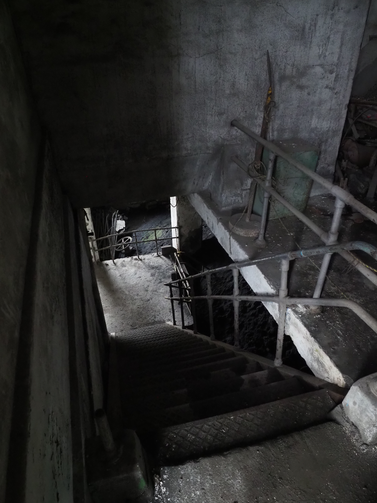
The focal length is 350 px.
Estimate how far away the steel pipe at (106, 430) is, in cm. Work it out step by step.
Opposite edges: (97, 409), (112, 456)
Real span ≈ 20.3 cm
Span in the image = √((112 - 97)² + (456 - 409)²) = 49 px
Distance from the camera = focal length · real span / span in the image = 350 · 20.3 / 49 = 145.0 cm
